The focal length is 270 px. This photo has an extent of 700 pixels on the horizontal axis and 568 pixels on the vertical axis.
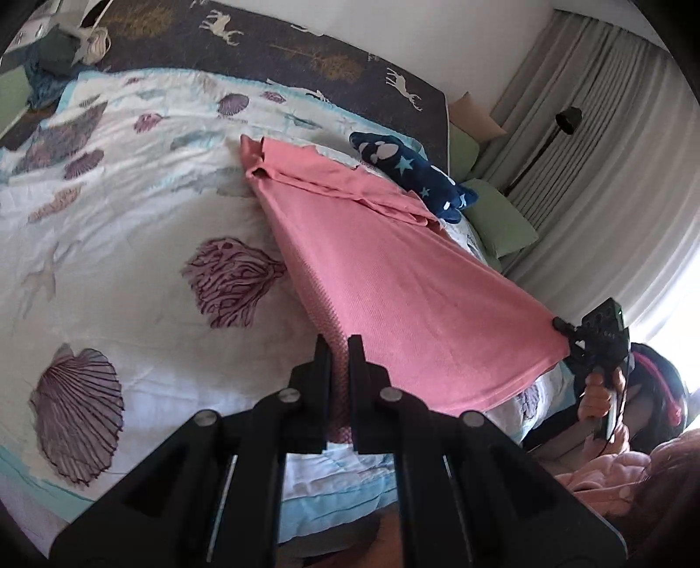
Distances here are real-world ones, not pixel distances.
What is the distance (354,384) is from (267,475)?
0.045 m

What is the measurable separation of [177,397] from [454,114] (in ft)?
5.650

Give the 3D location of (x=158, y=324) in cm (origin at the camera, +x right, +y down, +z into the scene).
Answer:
(-14.0, 3.7, 17.1)

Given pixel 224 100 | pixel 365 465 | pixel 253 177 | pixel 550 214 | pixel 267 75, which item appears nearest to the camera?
pixel 365 465

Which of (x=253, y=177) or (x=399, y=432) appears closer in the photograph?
(x=399, y=432)

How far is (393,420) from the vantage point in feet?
0.236

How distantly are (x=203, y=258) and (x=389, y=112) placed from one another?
119.8cm

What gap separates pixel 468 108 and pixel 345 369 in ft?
5.405

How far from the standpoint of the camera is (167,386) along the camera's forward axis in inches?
5.74

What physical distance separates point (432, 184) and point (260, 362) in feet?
1.905

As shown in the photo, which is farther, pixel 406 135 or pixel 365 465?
pixel 406 135

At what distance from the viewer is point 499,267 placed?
116.7cm

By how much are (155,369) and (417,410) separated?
6.84 inches

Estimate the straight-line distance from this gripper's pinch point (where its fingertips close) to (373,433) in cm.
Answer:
6.5

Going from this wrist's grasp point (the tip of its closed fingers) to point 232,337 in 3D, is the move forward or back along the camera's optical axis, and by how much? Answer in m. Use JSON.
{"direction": "forward", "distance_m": 0.064}

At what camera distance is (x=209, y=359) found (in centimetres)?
17.4

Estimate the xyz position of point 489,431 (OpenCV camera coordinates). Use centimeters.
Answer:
(4.2, 4.4, 5.8)

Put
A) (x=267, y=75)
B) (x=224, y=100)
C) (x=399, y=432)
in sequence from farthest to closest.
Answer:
1. (x=267, y=75)
2. (x=224, y=100)
3. (x=399, y=432)

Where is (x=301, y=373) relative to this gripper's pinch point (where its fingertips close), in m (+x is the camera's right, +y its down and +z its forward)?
(-0.014, 0.001, -0.038)

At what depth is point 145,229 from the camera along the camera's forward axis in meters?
0.226

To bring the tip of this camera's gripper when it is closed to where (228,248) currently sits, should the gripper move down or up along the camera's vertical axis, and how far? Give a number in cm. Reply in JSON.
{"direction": "up", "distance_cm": 6.2}

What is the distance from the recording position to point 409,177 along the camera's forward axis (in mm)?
627

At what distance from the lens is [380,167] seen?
0.693 metres

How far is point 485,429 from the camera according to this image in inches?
2.34

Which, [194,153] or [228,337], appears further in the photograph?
[194,153]

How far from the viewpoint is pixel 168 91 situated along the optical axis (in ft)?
1.912

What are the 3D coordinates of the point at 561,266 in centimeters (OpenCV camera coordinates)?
(111.1, -4.7, 100.6)
